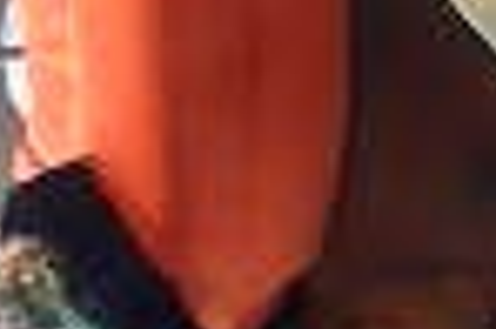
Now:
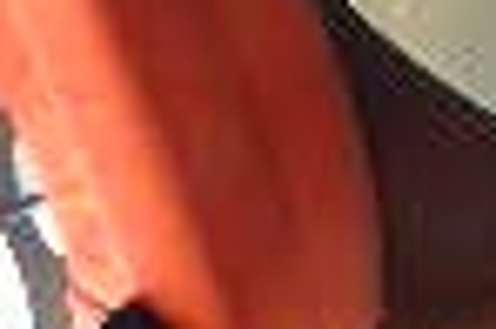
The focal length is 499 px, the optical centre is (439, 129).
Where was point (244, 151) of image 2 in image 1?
[233, 51]
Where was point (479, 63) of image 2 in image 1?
[488, 6]
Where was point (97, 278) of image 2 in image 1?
[50, 139]
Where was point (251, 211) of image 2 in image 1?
[221, 111]
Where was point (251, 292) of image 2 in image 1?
[196, 190]
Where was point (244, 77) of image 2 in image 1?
out of view
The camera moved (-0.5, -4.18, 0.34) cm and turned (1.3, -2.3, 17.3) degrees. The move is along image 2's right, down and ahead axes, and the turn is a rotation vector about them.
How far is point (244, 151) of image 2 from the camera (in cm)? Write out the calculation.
In image 1: (233, 51)
Lens distortion: too large to triangulate
Depth by eye ≈ 76.5 cm
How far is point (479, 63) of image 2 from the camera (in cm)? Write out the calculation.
In image 1: (488, 6)
Lens distortion: small
With the camera's turn undone = (488, 6) rotated by (-1.3, 2.3, -17.3) degrees = (471, 5)
Disparity in y = 5 − 63 = -58 px
Pixels from centre = 5 − 129 = -124 px
Depth = (focal length × move down − pixels from centre × move ahead) ÷ disparity = (499 × (-4.18) − (-124) × 0.34) ÷ (-58) = (-2085.82 − (-42.16)) ÷ (-58) = -2043.66 ÷ (-58) = 35.2 cm
